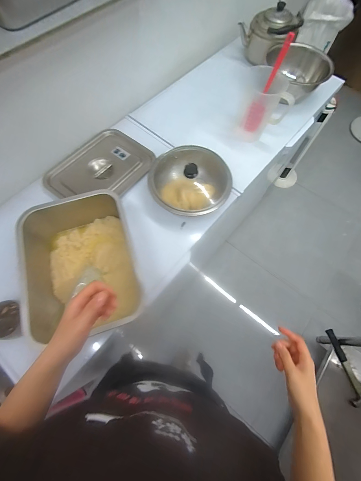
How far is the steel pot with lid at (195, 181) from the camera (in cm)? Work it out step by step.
Edges: (147, 181), (232, 181)
Real span ≈ 27.2 cm
Span in the image = 232 − 147 = 85 px
Focal length ≈ 210 px
Distance = focal length × real span / span in the image = 210 × 27.2 / 85 = 67.2 cm
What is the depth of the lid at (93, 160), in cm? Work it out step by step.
Edges: (58, 198), (134, 140)
Real span ≈ 34.1 cm
Span in the image = √((134 − 58)² + (198 − 140)²) = 96 px
Distance = focal length × real span / span in the image = 210 × 34.1 / 96 = 74.6 cm
